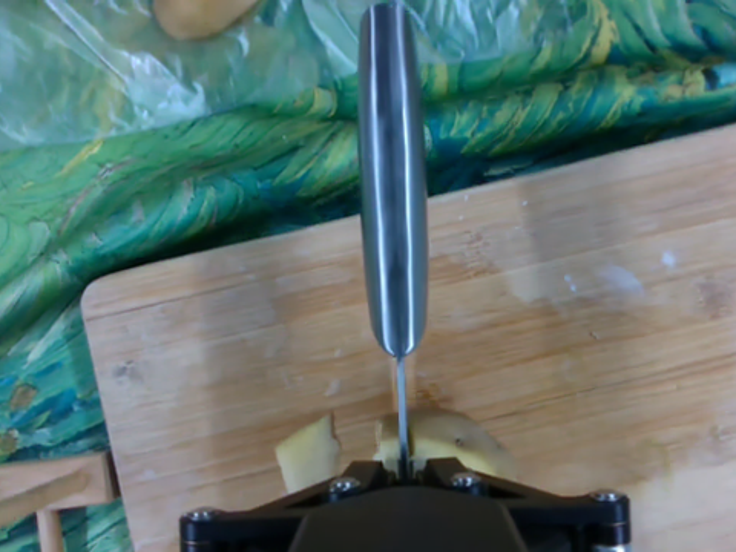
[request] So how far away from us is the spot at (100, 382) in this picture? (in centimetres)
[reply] 30.3 centimetres
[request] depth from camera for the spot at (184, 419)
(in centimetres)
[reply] 29.8 centimetres
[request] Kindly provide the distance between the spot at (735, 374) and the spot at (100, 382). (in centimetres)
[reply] 26.7 centimetres
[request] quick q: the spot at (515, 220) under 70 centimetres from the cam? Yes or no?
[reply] yes
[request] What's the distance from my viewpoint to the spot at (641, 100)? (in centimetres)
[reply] 28.2 centimetres
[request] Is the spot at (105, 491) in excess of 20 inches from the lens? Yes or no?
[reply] no
